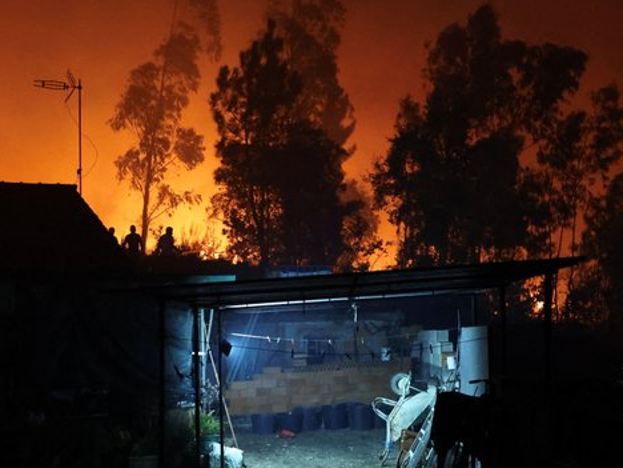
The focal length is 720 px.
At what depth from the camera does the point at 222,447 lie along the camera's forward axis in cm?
1096

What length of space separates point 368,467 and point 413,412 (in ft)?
4.05

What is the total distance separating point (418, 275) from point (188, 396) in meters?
7.52

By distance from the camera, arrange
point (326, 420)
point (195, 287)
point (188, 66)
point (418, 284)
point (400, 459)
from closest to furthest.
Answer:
point (195, 287) → point (418, 284) → point (400, 459) → point (326, 420) → point (188, 66)

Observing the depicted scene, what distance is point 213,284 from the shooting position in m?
7.53

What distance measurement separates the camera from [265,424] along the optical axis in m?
16.8

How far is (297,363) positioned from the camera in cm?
1771

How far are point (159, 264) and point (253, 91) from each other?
14.0 meters

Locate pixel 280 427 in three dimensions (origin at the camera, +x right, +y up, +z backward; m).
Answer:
(-0.74, -4.58, -17.01)

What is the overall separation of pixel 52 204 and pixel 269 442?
7.75 m

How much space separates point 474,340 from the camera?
1269 centimetres

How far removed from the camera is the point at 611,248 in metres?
33.2

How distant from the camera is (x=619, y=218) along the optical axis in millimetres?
32840

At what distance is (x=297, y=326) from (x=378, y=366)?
232cm

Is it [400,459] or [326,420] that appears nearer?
[400,459]

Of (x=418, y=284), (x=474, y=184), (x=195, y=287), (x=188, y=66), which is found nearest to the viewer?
(x=195, y=287)

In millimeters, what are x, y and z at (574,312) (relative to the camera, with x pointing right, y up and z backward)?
(11536, -3468, -32398)

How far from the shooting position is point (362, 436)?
1608cm

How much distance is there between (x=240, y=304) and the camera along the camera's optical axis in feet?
33.0

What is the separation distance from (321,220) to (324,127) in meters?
7.73

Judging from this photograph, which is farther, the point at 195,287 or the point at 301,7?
the point at 301,7

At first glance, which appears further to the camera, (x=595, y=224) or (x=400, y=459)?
(x=595, y=224)

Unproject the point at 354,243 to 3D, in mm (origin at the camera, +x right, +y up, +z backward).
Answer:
(1959, -432, -33230)
